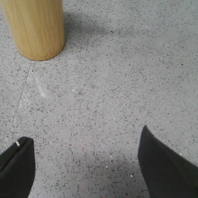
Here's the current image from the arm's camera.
> Robot: what's my move to the bamboo holder near <35, 26> in my own frame, on all axes in cm? Format: JSON Count left and down and forward as positive.
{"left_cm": 6.3, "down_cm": -6.0, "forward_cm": 17.7}
